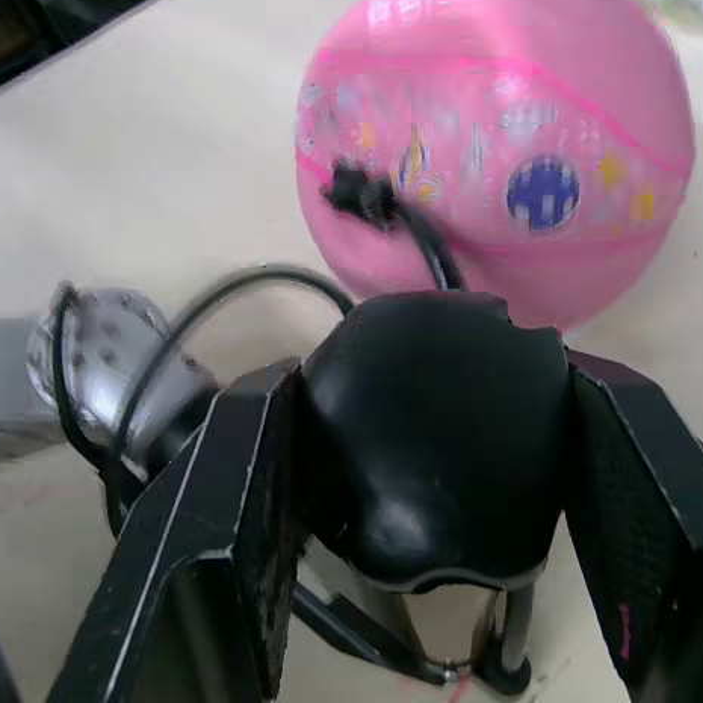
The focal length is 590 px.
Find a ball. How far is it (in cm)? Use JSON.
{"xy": [519, 105], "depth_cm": 21.8}
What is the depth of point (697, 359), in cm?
29.1
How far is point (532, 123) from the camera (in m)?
0.219
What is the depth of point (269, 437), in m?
0.075
